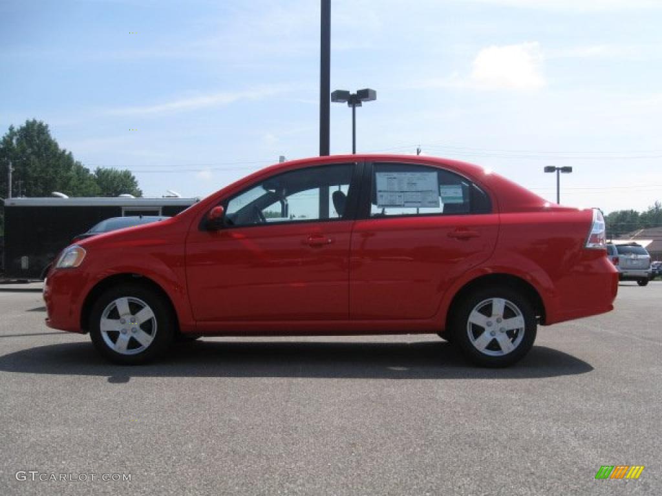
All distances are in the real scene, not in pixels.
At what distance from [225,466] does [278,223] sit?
2.70 metres

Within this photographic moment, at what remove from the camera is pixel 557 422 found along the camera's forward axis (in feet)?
13.4

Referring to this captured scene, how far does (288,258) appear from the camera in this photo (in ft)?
18.3

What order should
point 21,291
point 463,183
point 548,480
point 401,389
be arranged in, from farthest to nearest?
point 21,291 > point 463,183 > point 401,389 > point 548,480

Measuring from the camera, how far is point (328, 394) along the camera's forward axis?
4.73 metres

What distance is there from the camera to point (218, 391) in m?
4.86

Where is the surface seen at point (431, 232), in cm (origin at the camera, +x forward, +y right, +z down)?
(555, 84, -13)

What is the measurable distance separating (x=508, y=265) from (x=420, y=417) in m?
1.84

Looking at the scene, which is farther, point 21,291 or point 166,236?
point 21,291

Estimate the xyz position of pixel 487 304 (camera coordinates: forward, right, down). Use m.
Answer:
(5.54, 1.31, 0.47)

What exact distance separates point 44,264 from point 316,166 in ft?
47.2

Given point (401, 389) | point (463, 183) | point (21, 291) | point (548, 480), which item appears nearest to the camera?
point (548, 480)

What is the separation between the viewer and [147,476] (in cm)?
325

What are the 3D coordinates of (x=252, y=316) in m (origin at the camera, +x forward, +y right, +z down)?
(5.63, -0.67, 0.58)

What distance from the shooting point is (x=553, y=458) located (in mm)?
3484

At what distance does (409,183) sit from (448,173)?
13.8 inches

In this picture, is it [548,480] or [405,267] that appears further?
[405,267]

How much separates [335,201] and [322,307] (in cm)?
93

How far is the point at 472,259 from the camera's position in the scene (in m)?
5.51

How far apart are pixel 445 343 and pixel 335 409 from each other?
2816mm

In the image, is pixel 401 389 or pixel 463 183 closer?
pixel 401 389

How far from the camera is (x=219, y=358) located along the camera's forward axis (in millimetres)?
6156

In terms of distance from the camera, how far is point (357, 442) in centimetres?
373
